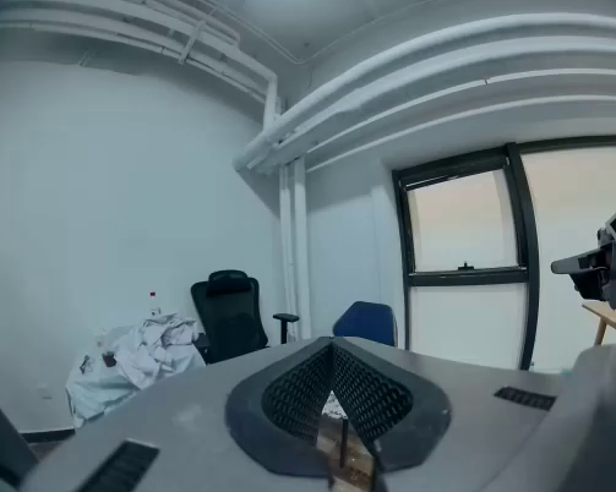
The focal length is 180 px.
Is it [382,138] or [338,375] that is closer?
[338,375]

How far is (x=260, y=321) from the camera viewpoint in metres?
1.383

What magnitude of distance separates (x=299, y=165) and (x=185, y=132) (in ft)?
3.184

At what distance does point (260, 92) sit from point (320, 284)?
1.821 meters

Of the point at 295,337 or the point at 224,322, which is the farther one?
the point at 295,337

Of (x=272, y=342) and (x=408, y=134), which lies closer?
(x=408, y=134)

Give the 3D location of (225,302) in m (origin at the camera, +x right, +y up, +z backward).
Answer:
(-0.601, -0.410, -1.271)

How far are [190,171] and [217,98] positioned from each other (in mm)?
830

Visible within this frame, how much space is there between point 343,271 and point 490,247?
1075 mm

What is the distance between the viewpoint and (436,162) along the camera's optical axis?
111.5 cm

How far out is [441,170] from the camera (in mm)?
1095

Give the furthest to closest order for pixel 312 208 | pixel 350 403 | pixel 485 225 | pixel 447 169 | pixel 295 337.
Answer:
pixel 312 208 > pixel 295 337 > pixel 447 169 > pixel 485 225 > pixel 350 403

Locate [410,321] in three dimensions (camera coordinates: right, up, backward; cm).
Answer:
(80.2, -59.9, -126.3)

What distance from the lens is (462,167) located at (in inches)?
38.98

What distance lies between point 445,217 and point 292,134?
1321 millimetres

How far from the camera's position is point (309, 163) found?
161.1 cm

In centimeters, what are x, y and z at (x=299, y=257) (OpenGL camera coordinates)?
(-6.5, -8.7, -138.3)

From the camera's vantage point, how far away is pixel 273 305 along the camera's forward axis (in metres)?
1.695

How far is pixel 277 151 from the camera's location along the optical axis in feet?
4.584

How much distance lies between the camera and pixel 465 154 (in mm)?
963

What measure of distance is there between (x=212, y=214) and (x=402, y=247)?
1.480 meters

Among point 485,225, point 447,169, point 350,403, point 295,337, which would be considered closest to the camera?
point 350,403

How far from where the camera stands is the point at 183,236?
120.1cm
